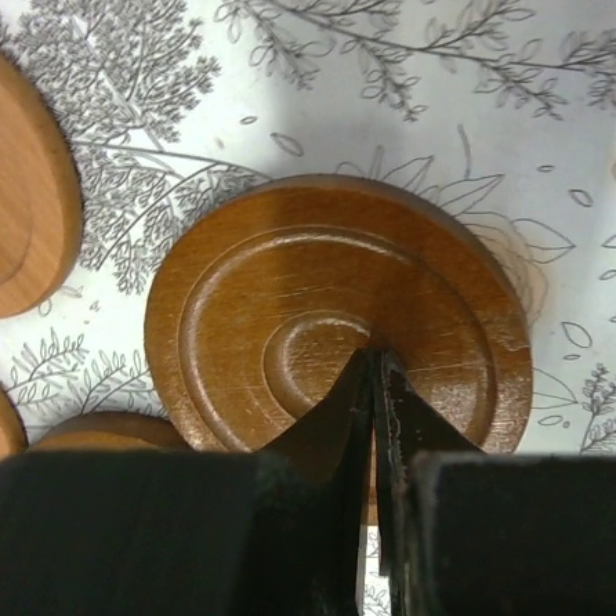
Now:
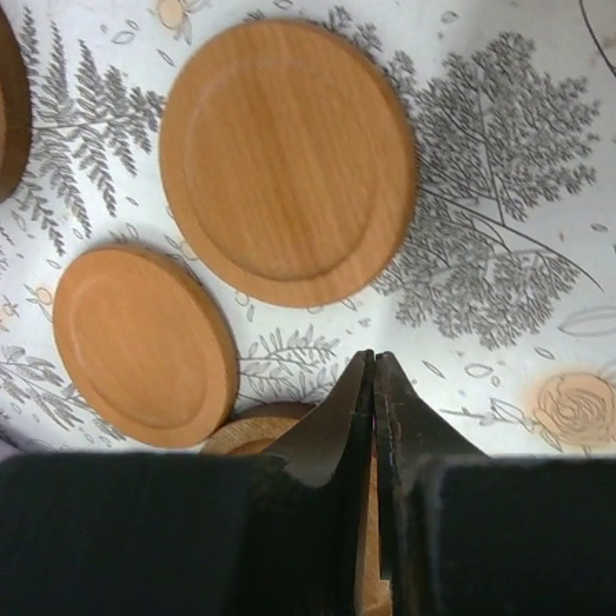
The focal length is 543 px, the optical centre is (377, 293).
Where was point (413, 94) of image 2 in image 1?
[14, 41]
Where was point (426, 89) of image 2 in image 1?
[21, 30]
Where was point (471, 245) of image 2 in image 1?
[146, 185]
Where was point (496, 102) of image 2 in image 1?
[91, 20]
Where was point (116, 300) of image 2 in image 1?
out of view
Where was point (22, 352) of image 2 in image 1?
out of view
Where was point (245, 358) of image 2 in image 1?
[12, 387]
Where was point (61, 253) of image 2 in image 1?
out of view
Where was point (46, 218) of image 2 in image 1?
out of view
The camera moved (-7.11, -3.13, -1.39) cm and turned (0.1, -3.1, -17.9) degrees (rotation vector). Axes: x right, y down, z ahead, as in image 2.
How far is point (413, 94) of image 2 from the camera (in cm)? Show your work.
Match in image 1: (14, 41)
Lens distortion: too large to triangulate
Depth by eye: about 15.4 cm
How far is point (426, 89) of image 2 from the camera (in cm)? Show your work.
Match in image 1: (21, 30)
Lens distortion: too large to triangulate
Depth by eye: about 15.2 cm
